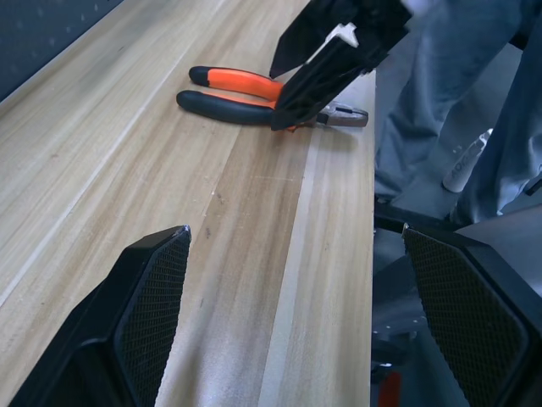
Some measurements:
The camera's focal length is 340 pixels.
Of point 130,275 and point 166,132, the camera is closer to point 130,275.
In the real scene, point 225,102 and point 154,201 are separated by 10.1 cm, point to point.
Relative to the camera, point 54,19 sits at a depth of 28.5 cm.
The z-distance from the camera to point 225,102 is 26.5 cm.
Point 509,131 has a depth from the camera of 76.0 cm.
